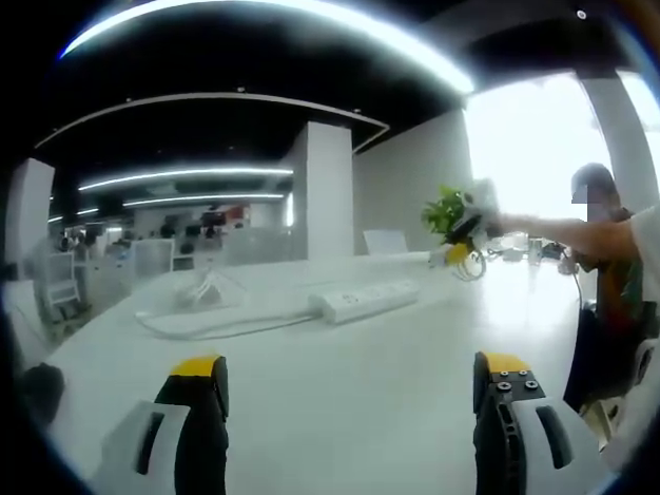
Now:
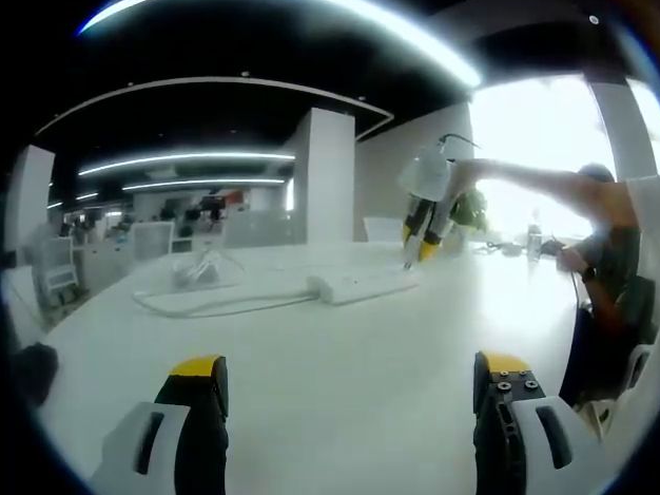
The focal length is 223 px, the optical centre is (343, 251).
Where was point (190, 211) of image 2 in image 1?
[190, 227]
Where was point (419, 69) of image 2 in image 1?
[412, 78]
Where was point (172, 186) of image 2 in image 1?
[172, 202]
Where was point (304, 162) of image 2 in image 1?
[302, 176]
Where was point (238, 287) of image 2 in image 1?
[240, 307]
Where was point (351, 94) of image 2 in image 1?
[346, 106]
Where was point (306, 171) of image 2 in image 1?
[305, 185]
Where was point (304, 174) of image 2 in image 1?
[303, 189]
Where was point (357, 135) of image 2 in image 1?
[354, 148]
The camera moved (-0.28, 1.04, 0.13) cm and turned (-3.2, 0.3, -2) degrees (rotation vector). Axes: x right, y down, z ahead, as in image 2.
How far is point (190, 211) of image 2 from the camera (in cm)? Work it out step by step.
Match in image 1: (190, 227)
Lens distortion: too large to triangulate
Estimated depth ≈ 347.4 cm
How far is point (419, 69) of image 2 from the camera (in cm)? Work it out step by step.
Match in image 1: (412, 78)
Lens distortion: too large to triangulate
Estimated depth ≈ 174.0 cm
